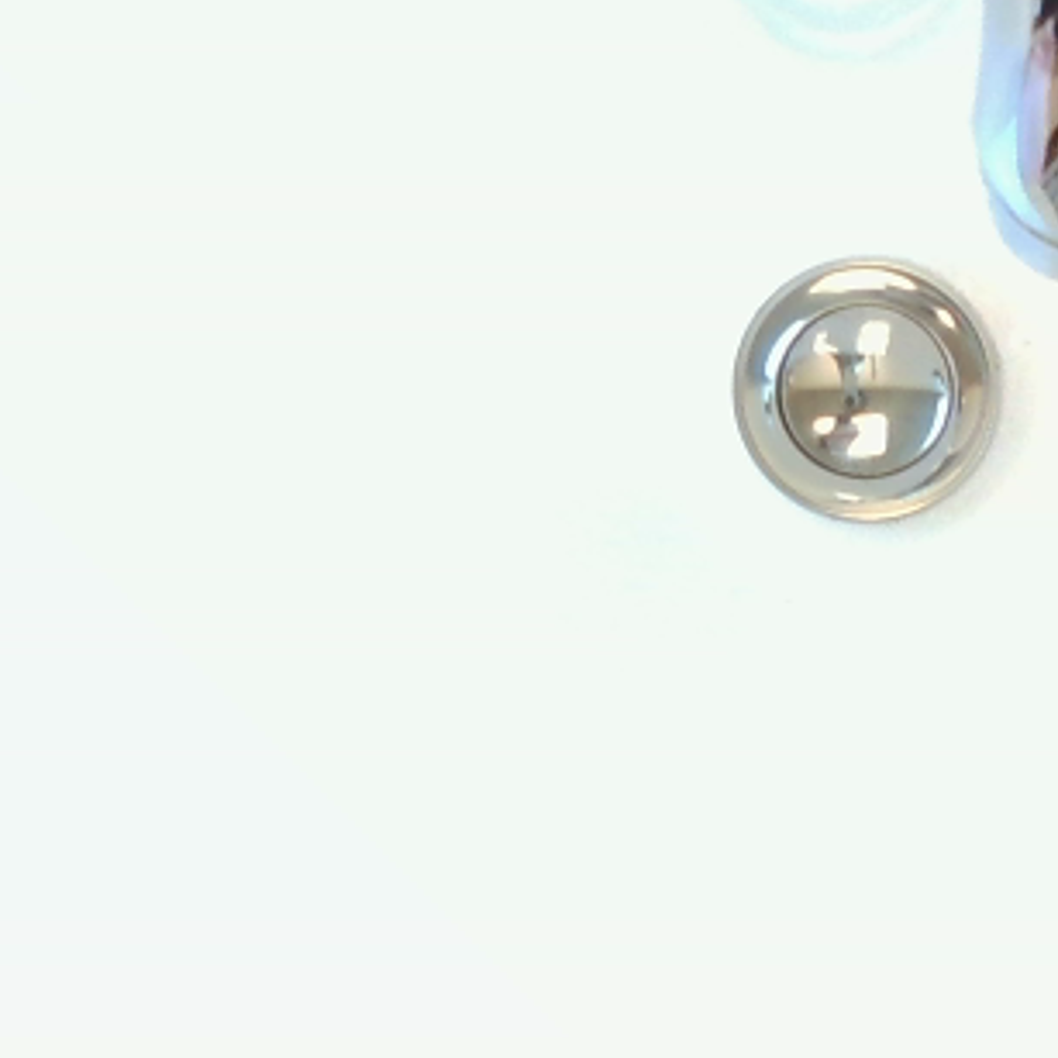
Q: What's the actual width across the round metal drain?
A: roughly 5.5 centimetres
Q: Find the distance between the round metal drain and the camera.
A: roughly 43.9 centimetres
